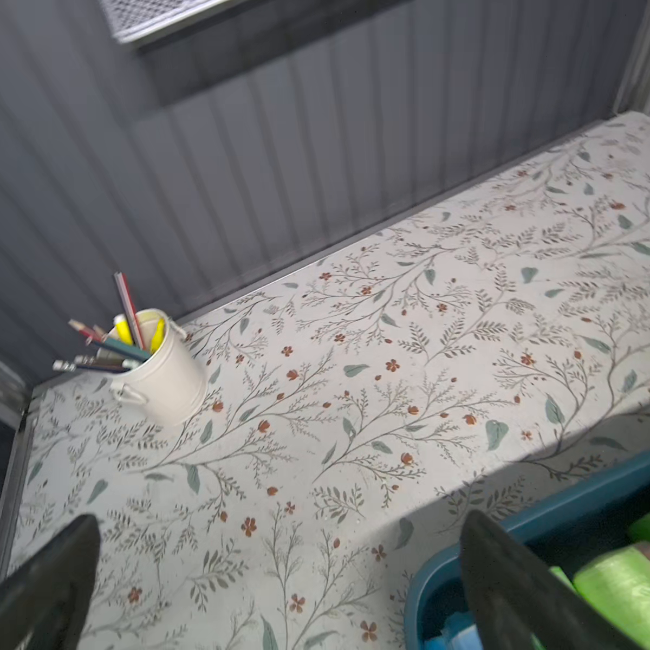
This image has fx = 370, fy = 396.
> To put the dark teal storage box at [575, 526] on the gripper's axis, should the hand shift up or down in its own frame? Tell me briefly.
The gripper should go down.
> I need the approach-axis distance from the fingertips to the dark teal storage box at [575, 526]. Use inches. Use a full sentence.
Measured along the approach axis, the fingertips are short of the dark teal storage box at [575, 526] by 4.8 inches.
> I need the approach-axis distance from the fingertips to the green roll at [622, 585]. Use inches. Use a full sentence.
Measured along the approach axis, the fingertips are short of the green roll at [622, 585] by 2.3 inches.
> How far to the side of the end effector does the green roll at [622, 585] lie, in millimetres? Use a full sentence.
The lateral move that lines the hand up with the green roll at [622, 585] is 197 millimetres to the right.
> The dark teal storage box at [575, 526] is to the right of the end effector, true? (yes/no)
yes
